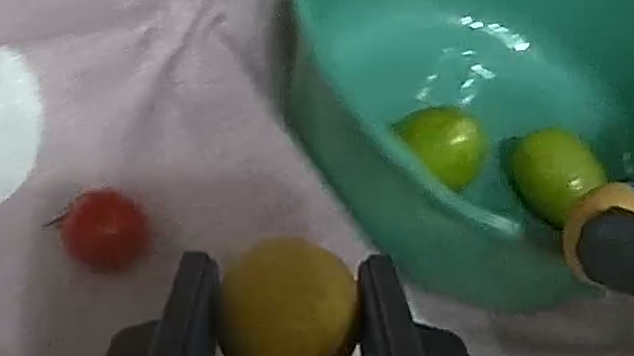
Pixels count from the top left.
### Sweeping your eyes right to left across the picture, which one do you see second, the yellow-green fruit located at (290, 297) or the red tomato located at (103, 229)?
the red tomato

### After a horizontal flip of this frame, like a selfie preview, where would the red tomato located at (103, 229) appear: right or left?
right

